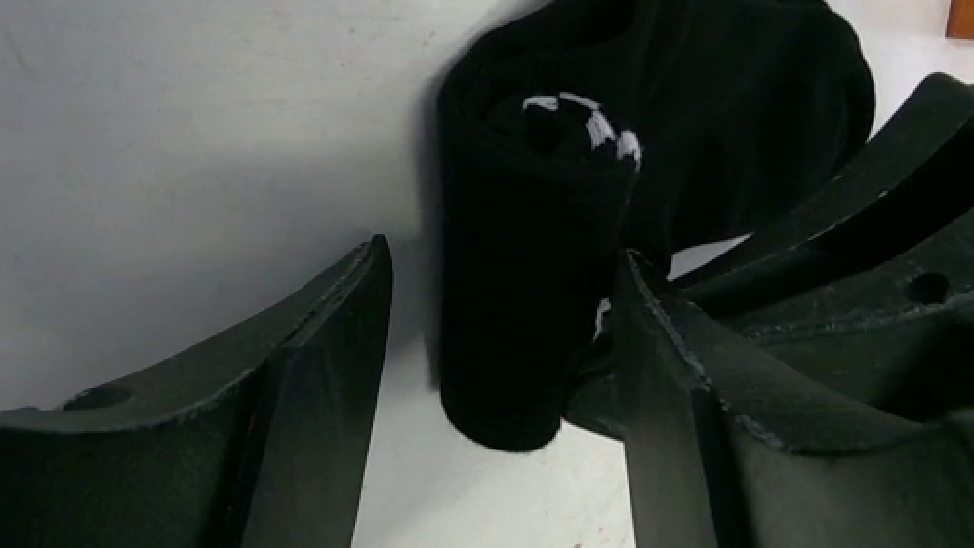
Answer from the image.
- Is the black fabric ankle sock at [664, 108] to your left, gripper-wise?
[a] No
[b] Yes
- a
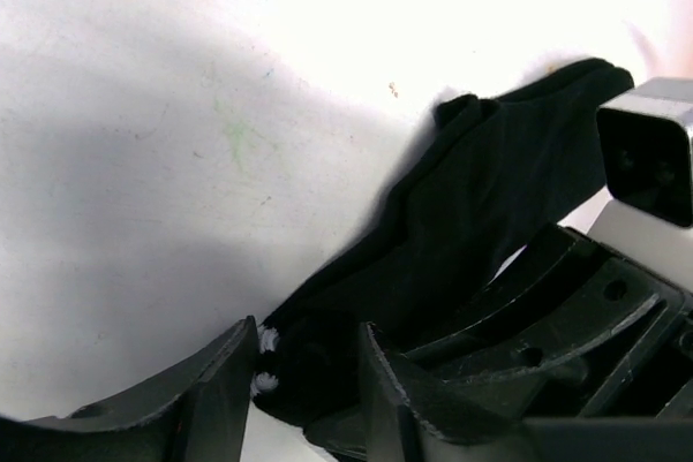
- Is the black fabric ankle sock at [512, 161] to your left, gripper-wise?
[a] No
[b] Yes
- a
